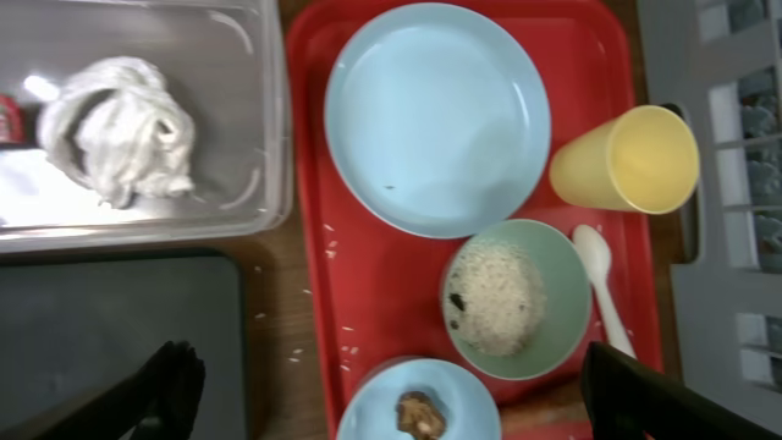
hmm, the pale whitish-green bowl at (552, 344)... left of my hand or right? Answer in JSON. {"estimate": "right"}
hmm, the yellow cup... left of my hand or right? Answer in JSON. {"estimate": "right"}
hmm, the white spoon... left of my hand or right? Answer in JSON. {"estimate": "right"}
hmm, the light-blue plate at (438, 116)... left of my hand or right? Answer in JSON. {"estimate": "right"}
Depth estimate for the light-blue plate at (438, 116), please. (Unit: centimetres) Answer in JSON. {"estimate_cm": 32.7}
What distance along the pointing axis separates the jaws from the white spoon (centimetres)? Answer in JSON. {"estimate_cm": 23.5}
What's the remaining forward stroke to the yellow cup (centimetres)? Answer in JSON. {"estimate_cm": 23.7}
